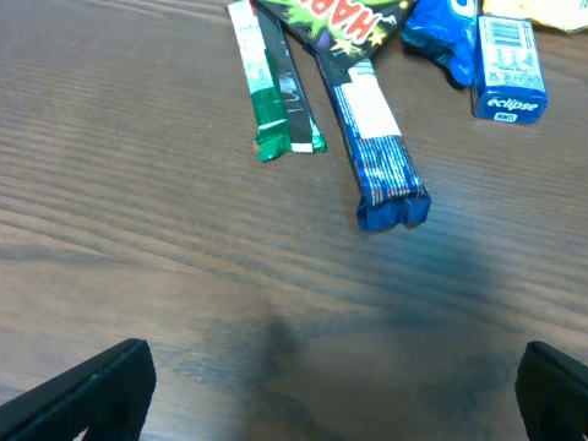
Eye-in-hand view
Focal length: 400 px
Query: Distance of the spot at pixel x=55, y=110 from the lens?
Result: I'd say 9.8 in.
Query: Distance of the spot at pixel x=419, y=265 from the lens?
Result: I'd say 7.5 in.
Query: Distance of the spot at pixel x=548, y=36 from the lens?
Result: I'd say 10.8 in.
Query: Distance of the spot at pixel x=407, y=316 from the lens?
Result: I'd say 7.1 in.
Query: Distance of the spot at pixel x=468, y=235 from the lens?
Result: I'd say 7.8 in.
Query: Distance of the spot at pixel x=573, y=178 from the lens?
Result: I'd say 8.4 in.
